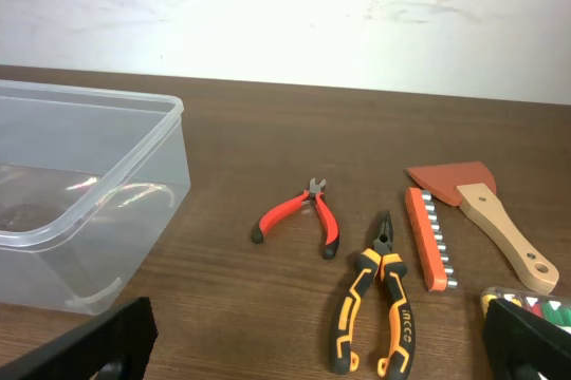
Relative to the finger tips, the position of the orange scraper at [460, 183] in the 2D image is higher.
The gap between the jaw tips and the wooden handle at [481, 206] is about 0.297 meters.
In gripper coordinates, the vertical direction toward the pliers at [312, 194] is down.
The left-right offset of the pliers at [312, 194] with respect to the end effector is 0.005 meters to the left.
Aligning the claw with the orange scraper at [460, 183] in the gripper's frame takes 0.159 meters to the right and 0.080 meters down.
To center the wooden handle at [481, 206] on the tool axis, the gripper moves 0.164 meters to the right and 0.086 meters down.
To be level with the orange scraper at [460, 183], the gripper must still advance 0.277 meters.
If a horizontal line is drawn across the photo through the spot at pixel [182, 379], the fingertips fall above it.
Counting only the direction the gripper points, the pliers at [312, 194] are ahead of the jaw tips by 0.254 meters.
